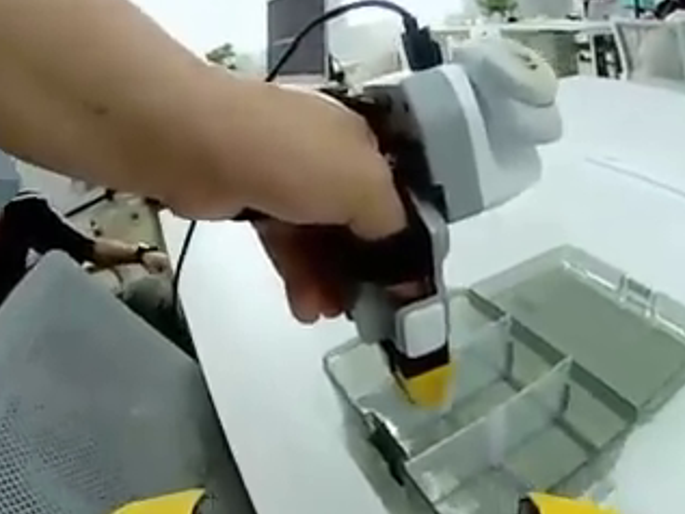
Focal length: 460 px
(1) What's the range from the camera to pixel (536, 206)? Give it in cm.
Solution: 49.6 cm
(2) From this vantage point, how far off is pixel (411, 251)? Give it in cm.
Solution: 18.9 cm
(3) What is the distance between the camera and pixel (204, 273)? Give it in cm.
Solution: 54.4 cm
(4) How much farther into the scene does pixel (318, 277) lie than pixel (299, 163)? Give it in cm.
Solution: 6.9 cm
(5) If you measured straight from pixel (411, 251) to pixel (536, 206) with a ruler, what would you get? Give it in cm.
Solution: 37.0 cm
(6) Which of these two is further from the camera: pixel (374, 422), pixel (491, 193)?
Solution: Pixel (374, 422)
